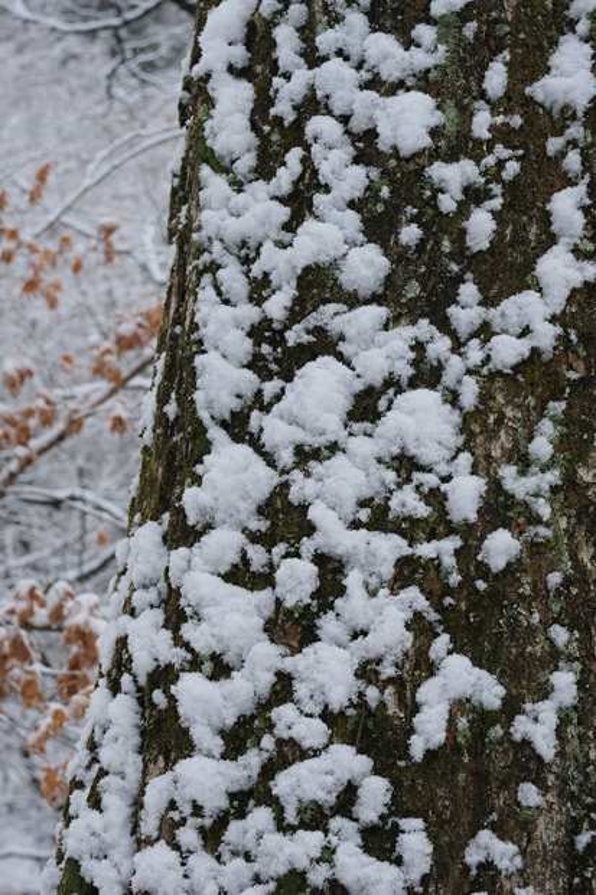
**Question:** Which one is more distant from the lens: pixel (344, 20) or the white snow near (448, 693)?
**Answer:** Pixel (344, 20).

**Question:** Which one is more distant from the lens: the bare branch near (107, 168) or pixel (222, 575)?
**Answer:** The bare branch near (107, 168).

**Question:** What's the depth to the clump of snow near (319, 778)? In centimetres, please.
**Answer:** About 105.7 cm.

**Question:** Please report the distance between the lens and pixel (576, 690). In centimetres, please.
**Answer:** About 108.4 cm.

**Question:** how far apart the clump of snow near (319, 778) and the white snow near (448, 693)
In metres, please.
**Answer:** About 0.141 m.

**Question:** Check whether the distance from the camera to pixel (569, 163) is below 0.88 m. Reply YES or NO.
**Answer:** NO.

